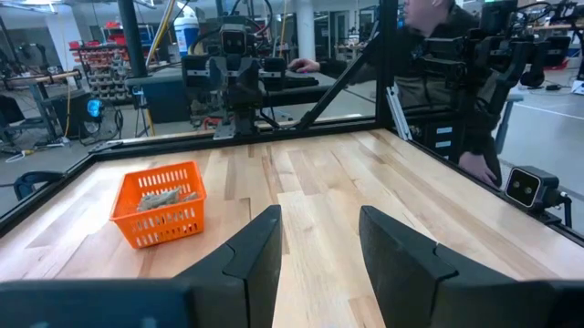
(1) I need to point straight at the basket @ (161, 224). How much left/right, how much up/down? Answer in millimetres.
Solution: Left by 180 mm and down by 141 mm
